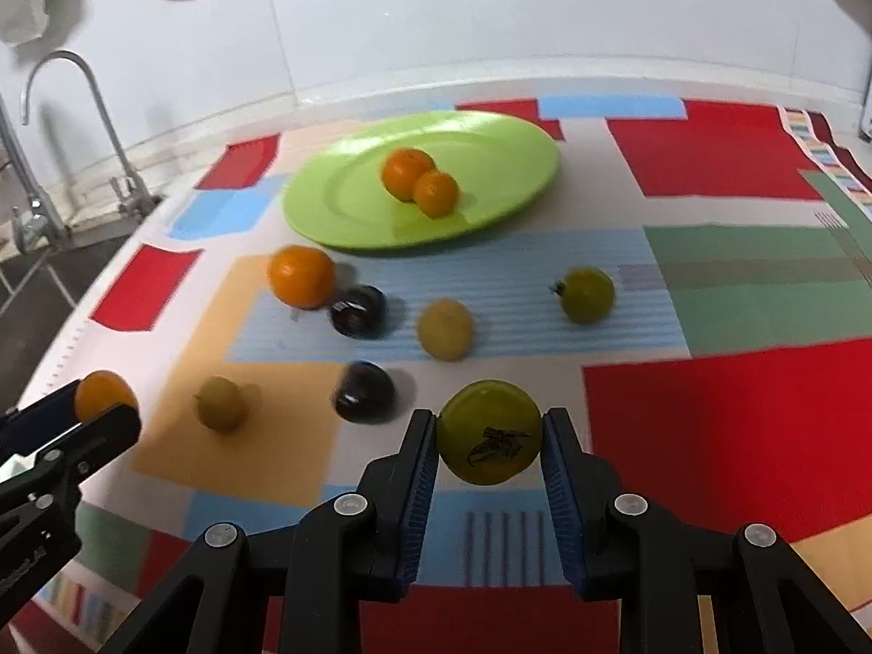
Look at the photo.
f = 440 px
Input: From the yellow-green fruit at pixel (x=488, y=432) to the metal faucet at pixel (x=134, y=199): what is the 3D move in camera-relative left/right, up/down and forward/back? In inches, please. No need to be exact. Use signs: + is right and down and forward.
Output: [-17, -6, +12]
Input: To put the metal faucet where the green plate at pixel (x=504, y=161) is, should it go right or left in the photo?
Output: right
Input: Which way does the green plate at pixel (x=504, y=161) need to move relative to the camera to reach the yellow-green fruit at pixel (x=488, y=432), farther or closer?
Output: closer
Input: To get to the yellow-green fruit at pixel (x=488, y=432), what vertical direction in the photo does the green plate at pixel (x=504, y=161) need to move in?
Output: down
Input: Is the yellow-green fruit at pixel (x=488, y=432) too wide to fit in a gripper that opens to 3 in?
Output: no
